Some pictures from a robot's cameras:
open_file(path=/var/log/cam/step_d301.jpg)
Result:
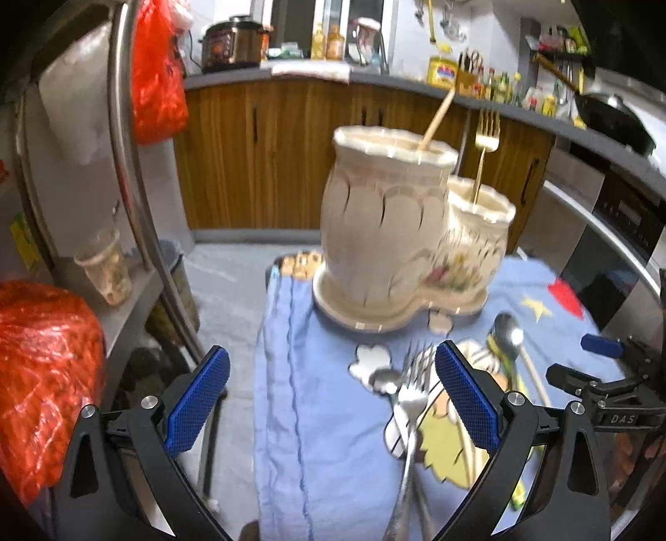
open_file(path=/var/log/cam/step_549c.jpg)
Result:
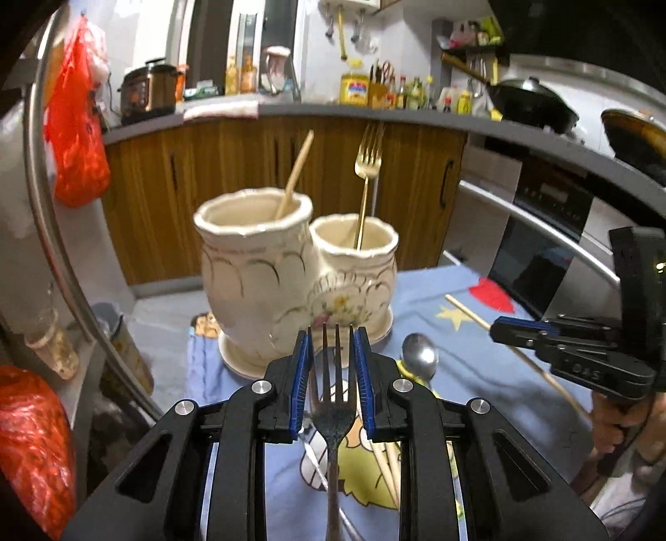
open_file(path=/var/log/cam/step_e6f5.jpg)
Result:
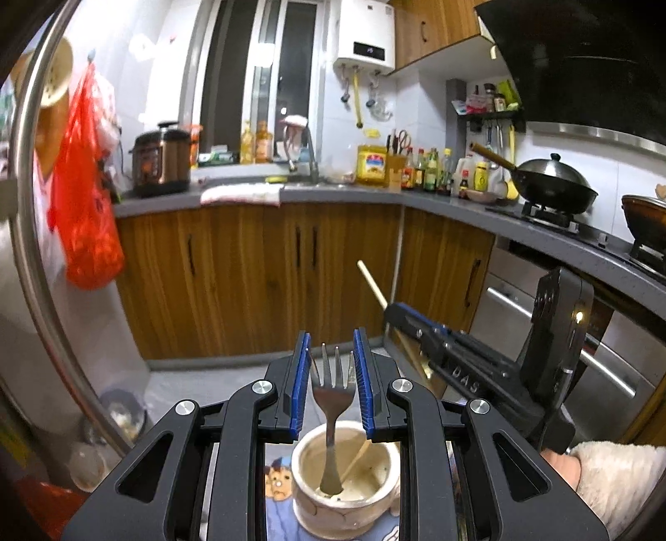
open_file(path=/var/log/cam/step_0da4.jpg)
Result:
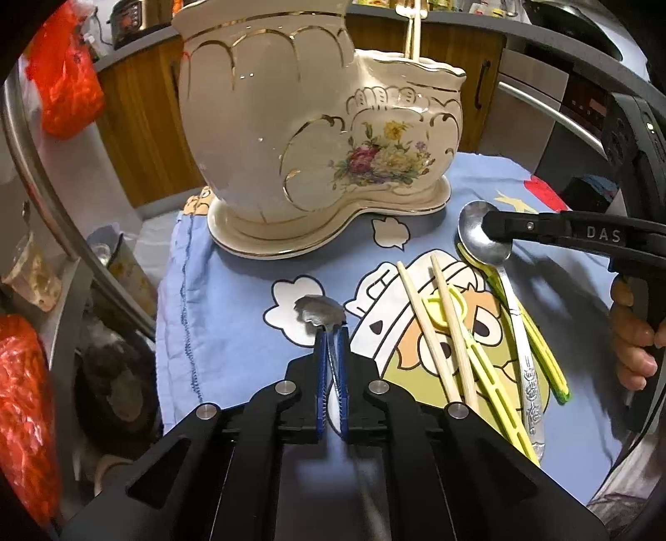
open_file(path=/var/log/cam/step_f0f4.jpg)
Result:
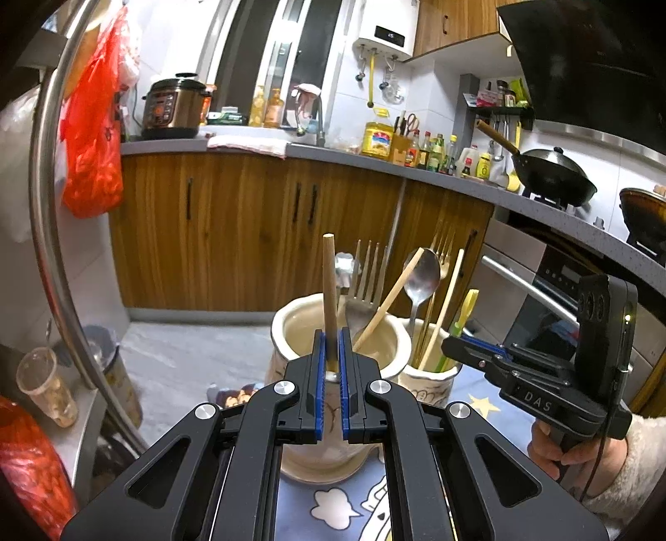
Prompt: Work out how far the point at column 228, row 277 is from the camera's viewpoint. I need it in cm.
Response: From the viewpoint of this photo, the point at column 228, row 277 is 96.9 centimetres away.

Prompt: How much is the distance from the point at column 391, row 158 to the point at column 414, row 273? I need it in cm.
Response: The straight-line distance between the point at column 391, row 158 and the point at column 414, row 273 is 127.7 centimetres.

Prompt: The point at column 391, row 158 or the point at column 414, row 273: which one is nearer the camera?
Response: In the depth comparison of the point at column 391, row 158 and the point at column 414, row 273, the closer one is the point at column 414, row 273.

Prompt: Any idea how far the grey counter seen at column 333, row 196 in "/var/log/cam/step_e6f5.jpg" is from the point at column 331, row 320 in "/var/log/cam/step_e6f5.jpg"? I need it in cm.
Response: Measured point to point, the grey counter seen at column 333, row 196 in "/var/log/cam/step_e6f5.jpg" and the point at column 331, row 320 in "/var/log/cam/step_e6f5.jpg" are 53.1 centimetres apart.

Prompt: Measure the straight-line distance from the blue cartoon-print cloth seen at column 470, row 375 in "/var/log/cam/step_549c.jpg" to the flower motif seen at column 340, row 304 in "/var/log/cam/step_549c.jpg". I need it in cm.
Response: The real-world distance between the blue cartoon-print cloth seen at column 470, row 375 in "/var/log/cam/step_549c.jpg" and the flower motif seen at column 340, row 304 in "/var/log/cam/step_549c.jpg" is approximately 16.6 centimetres.

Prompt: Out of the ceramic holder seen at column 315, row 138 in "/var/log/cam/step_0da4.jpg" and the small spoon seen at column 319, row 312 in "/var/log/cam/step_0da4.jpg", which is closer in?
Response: In the comparison between the ceramic holder seen at column 315, row 138 in "/var/log/cam/step_0da4.jpg" and the small spoon seen at column 319, row 312 in "/var/log/cam/step_0da4.jpg", the closer to the camera is the ceramic holder.

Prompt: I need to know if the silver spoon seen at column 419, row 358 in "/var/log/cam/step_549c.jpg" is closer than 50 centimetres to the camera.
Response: Yes.

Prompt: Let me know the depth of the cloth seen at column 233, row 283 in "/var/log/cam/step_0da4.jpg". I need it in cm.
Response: The range from the camera to the cloth seen at column 233, row 283 in "/var/log/cam/step_0da4.jpg" is 14.8 centimetres.

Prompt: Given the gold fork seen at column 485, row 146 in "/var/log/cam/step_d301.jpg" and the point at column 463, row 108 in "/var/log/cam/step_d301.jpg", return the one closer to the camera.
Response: Weighing the gold fork seen at column 485, row 146 in "/var/log/cam/step_d301.jpg" against the point at column 463, row 108 in "/var/log/cam/step_d301.jpg" for camera distance, the nearer is the gold fork seen at column 485, row 146 in "/var/log/cam/step_d301.jpg".

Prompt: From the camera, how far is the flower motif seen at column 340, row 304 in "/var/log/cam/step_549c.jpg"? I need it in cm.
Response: The camera is separated from the flower motif seen at column 340, row 304 in "/var/log/cam/step_549c.jpg" by 20.7 centimetres.

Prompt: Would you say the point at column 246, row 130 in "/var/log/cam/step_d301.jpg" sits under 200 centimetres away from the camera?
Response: Yes.

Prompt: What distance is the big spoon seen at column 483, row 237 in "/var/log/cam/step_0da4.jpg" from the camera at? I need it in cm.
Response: The big spoon seen at column 483, row 237 in "/var/log/cam/step_0da4.jpg" appears at a camera distance of 15.9 centimetres.

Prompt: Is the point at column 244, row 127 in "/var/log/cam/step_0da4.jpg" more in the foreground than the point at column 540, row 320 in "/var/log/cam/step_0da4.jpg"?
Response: Yes.

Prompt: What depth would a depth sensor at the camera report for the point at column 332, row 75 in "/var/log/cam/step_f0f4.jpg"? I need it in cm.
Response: The point at column 332, row 75 in "/var/log/cam/step_f0f4.jpg" lies at roughly 123.4 centimetres from the camera.

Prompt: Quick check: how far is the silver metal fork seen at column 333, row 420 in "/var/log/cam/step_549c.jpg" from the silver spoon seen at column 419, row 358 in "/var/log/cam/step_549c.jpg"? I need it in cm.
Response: From the silver metal fork seen at column 333, row 420 in "/var/log/cam/step_549c.jpg" to the silver spoon seen at column 419, row 358 in "/var/log/cam/step_549c.jpg" it is 15.1 centimetres.

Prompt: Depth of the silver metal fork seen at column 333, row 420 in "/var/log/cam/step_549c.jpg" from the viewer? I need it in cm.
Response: Seen from the camera, the silver metal fork seen at column 333, row 420 in "/var/log/cam/step_549c.jpg" lies at a depth of 10.8 centimetres.

